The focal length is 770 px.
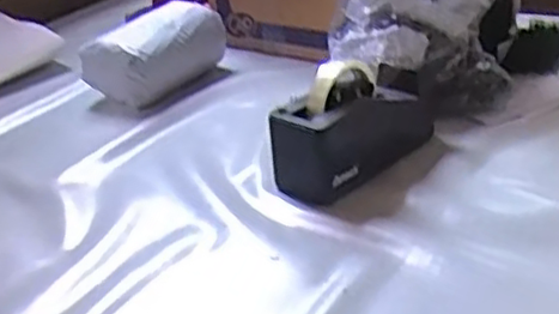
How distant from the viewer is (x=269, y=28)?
1168 mm

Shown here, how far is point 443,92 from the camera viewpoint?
3.017 ft

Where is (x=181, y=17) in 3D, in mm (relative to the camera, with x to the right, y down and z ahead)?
(-138, -196, 1096)

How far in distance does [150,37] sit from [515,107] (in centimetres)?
48.8

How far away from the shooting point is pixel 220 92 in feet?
3.55

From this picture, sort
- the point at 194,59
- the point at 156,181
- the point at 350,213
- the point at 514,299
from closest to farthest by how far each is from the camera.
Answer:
1. the point at 514,299
2. the point at 350,213
3. the point at 156,181
4. the point at 194,59

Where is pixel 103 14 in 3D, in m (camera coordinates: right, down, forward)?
(-0.313, -0.252, 1.384)

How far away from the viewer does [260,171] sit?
0.87 meters

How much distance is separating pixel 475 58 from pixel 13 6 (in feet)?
3.11

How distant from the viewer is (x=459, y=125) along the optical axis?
0.91m

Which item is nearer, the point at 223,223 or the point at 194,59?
the point at 223,223

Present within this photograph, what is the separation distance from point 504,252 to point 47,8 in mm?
1182

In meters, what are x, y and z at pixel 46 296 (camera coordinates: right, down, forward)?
(-0.222, 0.133, 0.736)

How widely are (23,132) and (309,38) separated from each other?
41.8cm

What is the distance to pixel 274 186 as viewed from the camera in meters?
0.84

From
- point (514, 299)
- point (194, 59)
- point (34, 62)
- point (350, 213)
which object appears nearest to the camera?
point (514, 299)

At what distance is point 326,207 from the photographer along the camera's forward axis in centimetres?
78.4

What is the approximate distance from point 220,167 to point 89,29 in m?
0.56

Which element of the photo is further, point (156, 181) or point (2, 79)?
point (2, 79)

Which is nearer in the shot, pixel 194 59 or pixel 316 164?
pixel 316 164

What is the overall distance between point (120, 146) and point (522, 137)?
1.583 feet

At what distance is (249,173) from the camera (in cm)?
87.3

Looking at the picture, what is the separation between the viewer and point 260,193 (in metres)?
0.83
